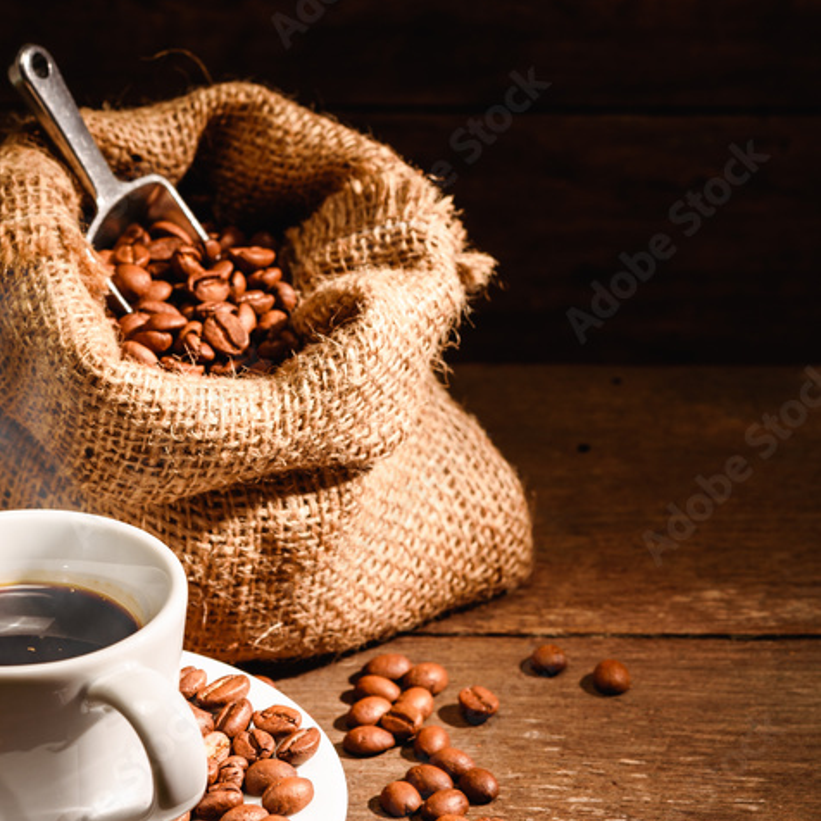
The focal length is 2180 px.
The burlap sack and the point at <773, 99>: which one is nearer to the camera? Reply in plain English.
The burlap sack is nearer the lens.
The white coffee cup and the metal scoop: which one is nearer to the camera? Reply in plain English.
The white coffee cup is nearer the lens.
The point at <325, 166> and the point at <297, 751>: which one is nearer to the camera? Reply in plain English.
The point at <297, 751> is nearer the lens.
What's the camera's distance to the point at <758, 647>, in centimetres? No need to be exact. Reply in plain English.
The camera is 64 cm from the point at <758, 647>.
